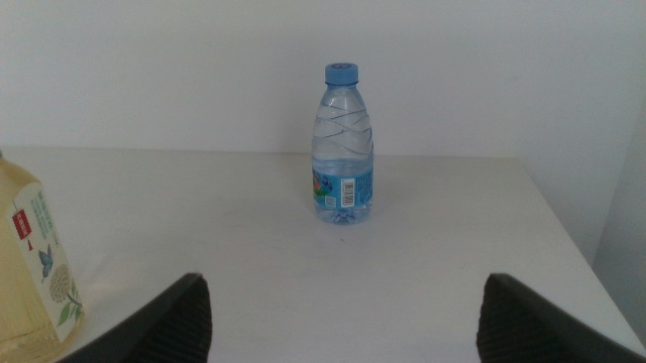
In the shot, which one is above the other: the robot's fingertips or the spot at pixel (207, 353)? The robot's fingertips
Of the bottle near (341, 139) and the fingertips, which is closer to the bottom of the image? The fingertips
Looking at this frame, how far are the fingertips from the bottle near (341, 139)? About 34.2 cm
